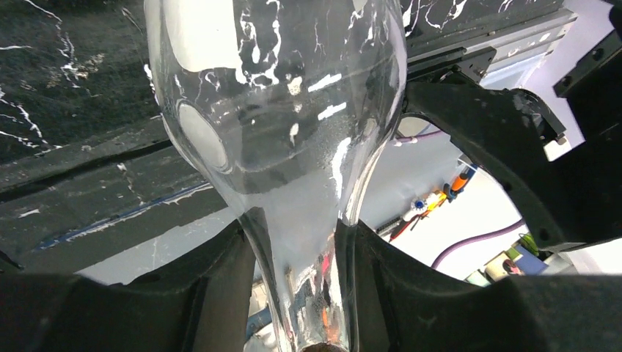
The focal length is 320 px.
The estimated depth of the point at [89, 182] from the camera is 26.2 cm.
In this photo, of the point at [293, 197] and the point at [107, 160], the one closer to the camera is the point at [293, 197].
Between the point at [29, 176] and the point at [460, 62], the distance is 47.9 cm.
